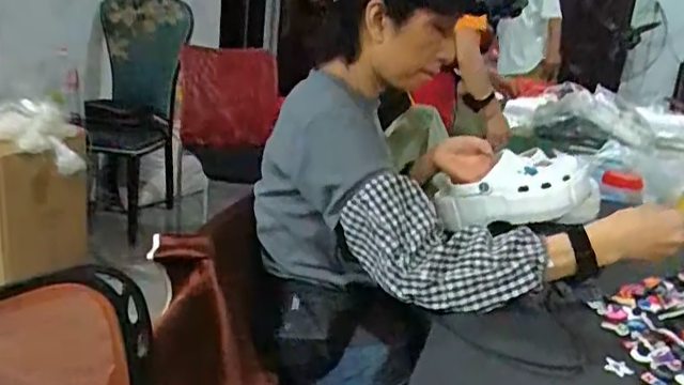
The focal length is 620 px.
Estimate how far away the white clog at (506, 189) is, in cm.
104.3
